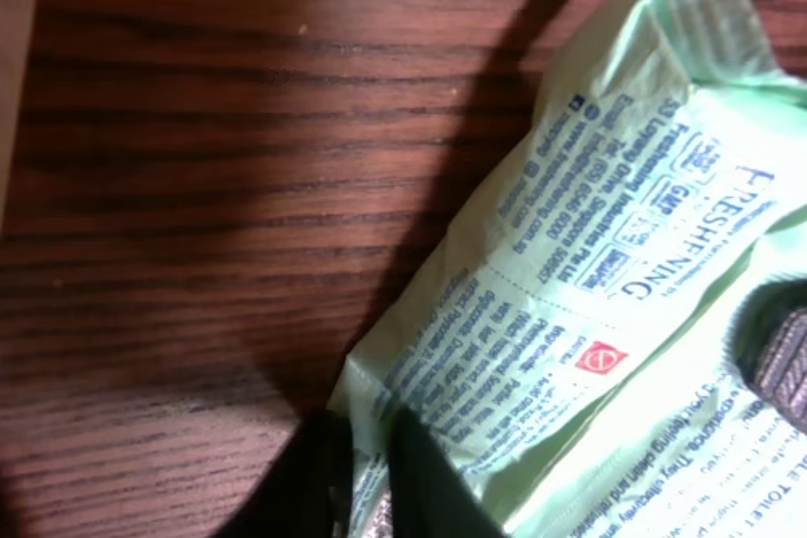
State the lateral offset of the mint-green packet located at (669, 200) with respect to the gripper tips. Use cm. right: 4.2
